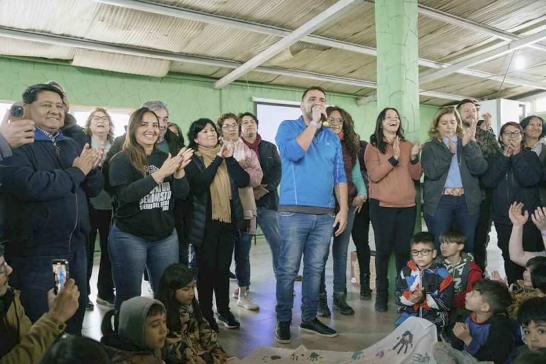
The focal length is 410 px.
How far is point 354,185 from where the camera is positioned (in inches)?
126

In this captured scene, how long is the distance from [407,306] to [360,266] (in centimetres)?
95

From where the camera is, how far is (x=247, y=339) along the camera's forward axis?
2.53 m

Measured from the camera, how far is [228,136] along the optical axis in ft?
10.2

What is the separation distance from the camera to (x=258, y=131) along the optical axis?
6.94 metres

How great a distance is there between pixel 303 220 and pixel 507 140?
5.63 ft

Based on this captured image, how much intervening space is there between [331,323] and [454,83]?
22.5 feet

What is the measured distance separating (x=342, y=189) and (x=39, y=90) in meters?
1.75

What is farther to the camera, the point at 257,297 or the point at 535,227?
the point at 257,297

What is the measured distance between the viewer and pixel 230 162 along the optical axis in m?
2.59

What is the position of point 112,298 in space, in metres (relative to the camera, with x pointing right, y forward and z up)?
(-1.29, 3.30, -0.94)

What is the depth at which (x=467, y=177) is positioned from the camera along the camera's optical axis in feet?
9.77

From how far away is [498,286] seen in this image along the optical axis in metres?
2.11

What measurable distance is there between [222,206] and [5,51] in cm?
405

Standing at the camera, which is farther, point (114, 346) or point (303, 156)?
point (303, 156)

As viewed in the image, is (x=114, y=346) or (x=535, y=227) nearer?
(x=114, y=346)

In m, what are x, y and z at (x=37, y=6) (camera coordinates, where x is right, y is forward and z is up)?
(-2.37, 4.11, 1.76)

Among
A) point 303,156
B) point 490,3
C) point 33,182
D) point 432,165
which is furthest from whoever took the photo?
point 490,3

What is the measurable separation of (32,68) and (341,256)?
4.71m

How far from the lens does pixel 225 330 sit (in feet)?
8.82

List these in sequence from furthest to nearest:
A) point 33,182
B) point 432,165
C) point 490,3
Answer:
point 490,3, point 432,165, point 33,182

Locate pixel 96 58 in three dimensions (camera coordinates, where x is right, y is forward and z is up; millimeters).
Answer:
(-2268, 5266, 1585)

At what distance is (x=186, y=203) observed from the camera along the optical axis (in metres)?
2.65
